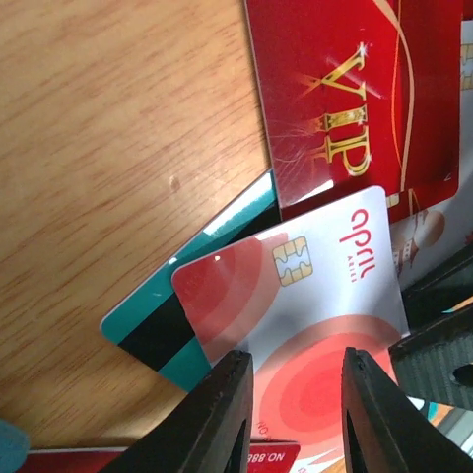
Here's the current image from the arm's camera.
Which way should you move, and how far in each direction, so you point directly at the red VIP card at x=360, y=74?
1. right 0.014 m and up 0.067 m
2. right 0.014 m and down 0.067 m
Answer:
1. right 0.014 m and up 0.067 m
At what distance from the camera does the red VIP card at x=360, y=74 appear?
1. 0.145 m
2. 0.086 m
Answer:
2. 0.086 m
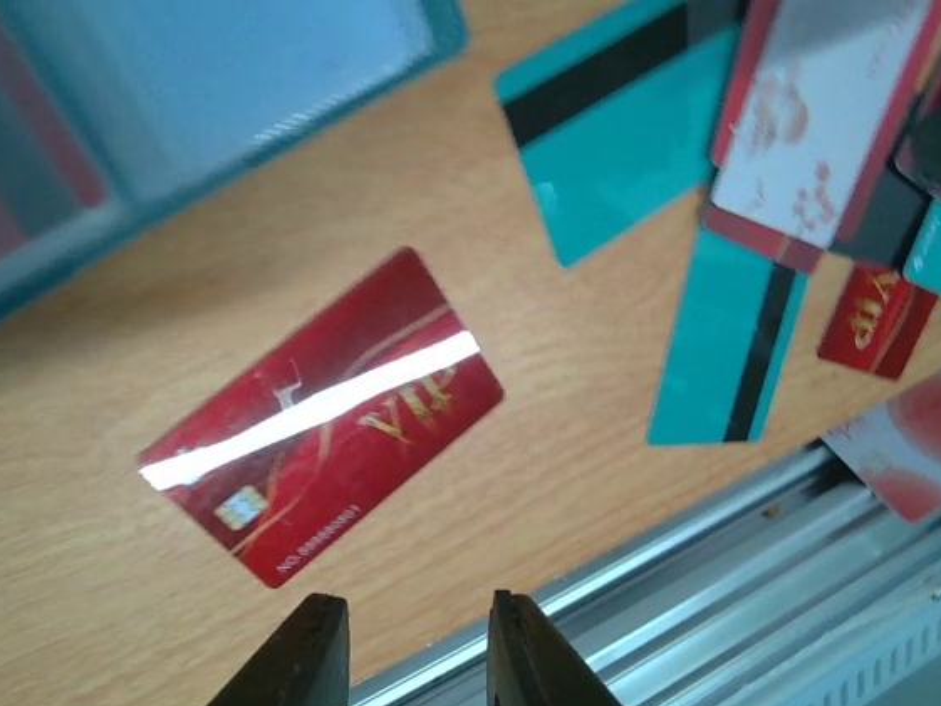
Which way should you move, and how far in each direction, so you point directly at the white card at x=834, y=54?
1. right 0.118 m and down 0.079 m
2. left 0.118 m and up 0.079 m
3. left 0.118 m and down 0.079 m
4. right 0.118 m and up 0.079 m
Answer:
4. right 0.118 m and up 0.079 m
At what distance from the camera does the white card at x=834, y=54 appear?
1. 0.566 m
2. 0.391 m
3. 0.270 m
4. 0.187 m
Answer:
4. 0.187 m
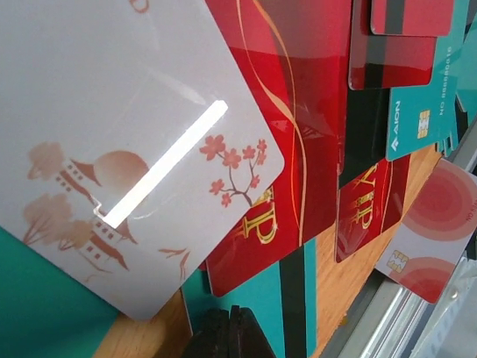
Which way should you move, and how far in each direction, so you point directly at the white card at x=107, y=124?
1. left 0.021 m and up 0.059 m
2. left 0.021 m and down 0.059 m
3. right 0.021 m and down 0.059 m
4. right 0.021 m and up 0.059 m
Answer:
1. left 0.021 m and up 0.059 m
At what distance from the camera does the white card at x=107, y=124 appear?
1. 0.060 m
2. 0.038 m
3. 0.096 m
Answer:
1. 0.060 m
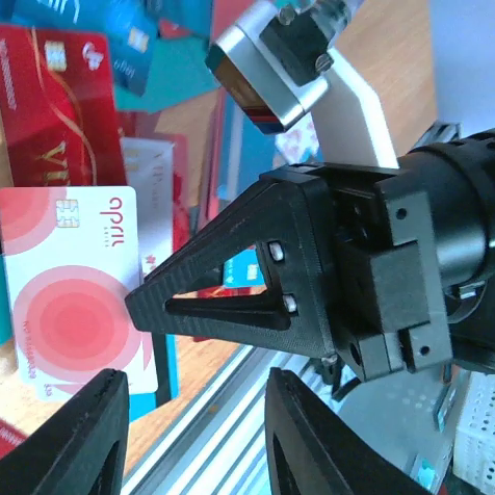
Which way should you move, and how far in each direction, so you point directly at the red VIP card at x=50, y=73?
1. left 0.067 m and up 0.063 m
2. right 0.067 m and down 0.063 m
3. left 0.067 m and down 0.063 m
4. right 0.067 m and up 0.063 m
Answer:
1. left 0.067 m and up 0.063 m
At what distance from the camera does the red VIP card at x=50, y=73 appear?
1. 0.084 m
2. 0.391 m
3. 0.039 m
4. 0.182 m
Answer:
4. 0.182 m
